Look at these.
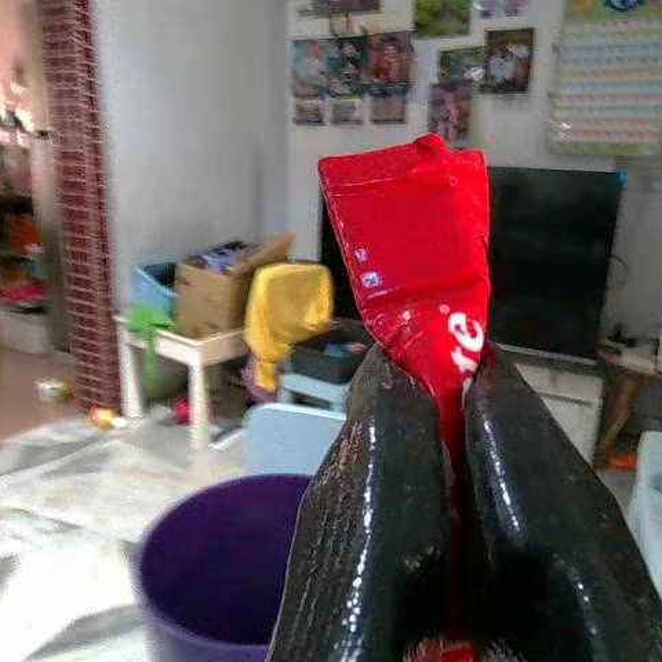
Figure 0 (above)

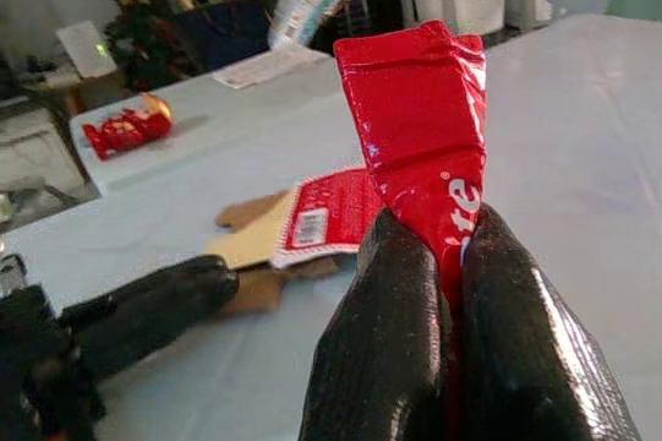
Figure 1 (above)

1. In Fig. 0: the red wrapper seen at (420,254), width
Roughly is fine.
About 23 mm across.
